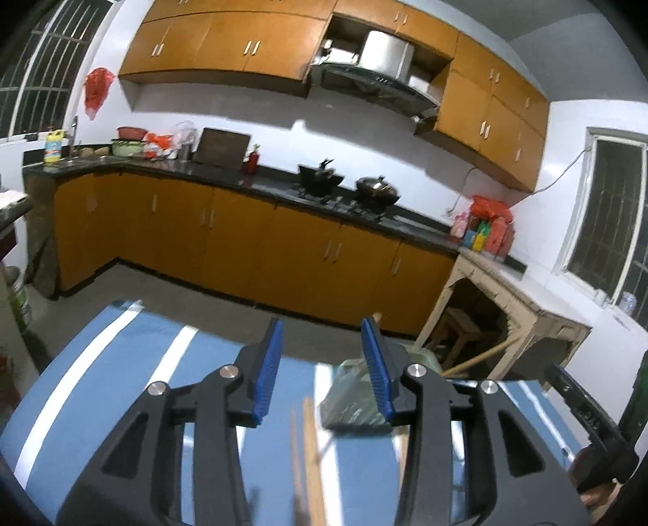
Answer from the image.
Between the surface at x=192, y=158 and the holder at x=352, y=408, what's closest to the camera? the holder at x=352, y=408
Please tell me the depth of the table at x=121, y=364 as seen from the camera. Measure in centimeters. about 27.1 cm
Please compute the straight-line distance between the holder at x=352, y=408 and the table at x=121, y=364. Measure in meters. about 0.360 m
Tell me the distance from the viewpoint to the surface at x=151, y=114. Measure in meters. about 1.501 m
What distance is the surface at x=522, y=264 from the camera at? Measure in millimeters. about 1568 mm
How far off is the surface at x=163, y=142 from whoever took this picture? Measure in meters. about 1.528 m
